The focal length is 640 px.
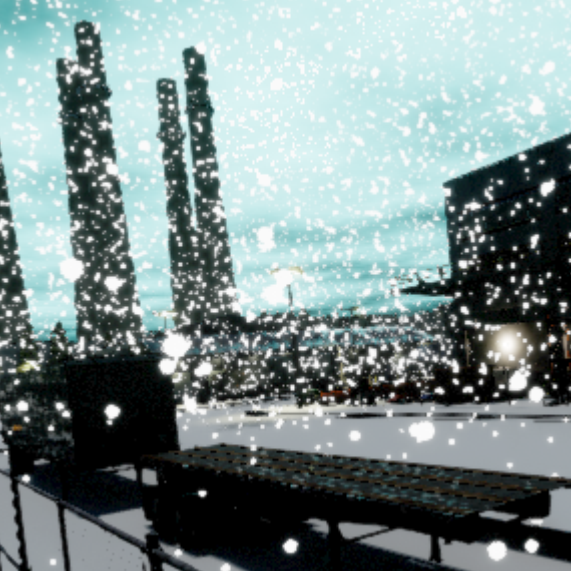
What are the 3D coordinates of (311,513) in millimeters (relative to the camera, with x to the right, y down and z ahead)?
(393, 3476, 9255)

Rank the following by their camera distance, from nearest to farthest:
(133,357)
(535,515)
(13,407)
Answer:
(535,515)
(133,357)
(13,407)

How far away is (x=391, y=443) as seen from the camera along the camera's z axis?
2290 centimetres

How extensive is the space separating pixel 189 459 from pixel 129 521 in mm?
3339

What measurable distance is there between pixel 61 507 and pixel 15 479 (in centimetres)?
189

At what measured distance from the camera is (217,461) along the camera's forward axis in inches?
489

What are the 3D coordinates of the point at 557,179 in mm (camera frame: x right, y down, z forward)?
(16315, -6079, 38233)

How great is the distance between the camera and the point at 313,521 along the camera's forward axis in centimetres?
1303

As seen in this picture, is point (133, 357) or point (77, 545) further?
point (133, 357)

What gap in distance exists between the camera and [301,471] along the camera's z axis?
1000 centimetres

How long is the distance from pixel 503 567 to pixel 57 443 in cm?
1380

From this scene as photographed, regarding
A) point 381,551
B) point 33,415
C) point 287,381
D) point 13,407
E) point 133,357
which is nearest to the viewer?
point 381,551

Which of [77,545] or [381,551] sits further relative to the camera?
[77,545]

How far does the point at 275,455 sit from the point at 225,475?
1854mm

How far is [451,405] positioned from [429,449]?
55.3 ft

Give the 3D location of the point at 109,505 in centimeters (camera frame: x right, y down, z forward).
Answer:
(-483, 618, 1758)

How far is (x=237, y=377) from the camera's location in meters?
73.1

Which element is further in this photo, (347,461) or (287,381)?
(287,381)

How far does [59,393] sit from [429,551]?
454 inches

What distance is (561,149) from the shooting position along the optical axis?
3810 cm

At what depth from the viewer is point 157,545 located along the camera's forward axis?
3088mm

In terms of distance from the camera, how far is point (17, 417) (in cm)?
2521

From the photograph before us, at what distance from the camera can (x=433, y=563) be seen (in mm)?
9324
